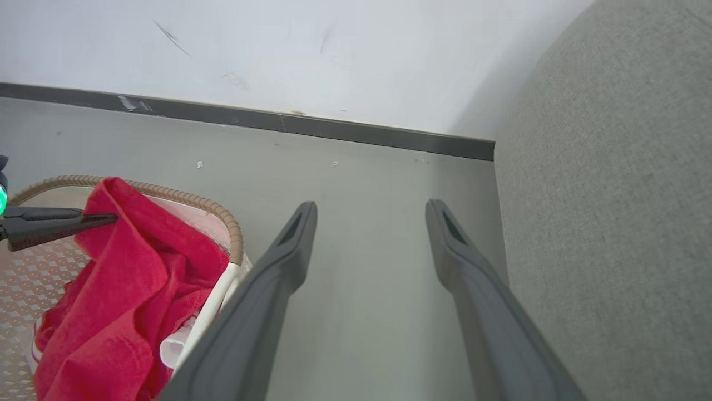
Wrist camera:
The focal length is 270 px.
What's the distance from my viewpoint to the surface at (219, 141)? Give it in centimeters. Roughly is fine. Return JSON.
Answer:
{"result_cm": 53}
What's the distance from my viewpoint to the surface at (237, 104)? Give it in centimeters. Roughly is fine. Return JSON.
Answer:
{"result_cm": 51}
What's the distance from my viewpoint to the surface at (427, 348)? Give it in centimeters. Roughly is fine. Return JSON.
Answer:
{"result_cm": 33}
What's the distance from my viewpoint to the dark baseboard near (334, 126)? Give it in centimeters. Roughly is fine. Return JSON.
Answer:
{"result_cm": 50}
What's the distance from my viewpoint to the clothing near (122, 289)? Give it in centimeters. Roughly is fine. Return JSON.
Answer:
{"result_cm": 26}
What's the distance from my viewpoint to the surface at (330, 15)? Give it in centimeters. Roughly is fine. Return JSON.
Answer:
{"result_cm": 35}
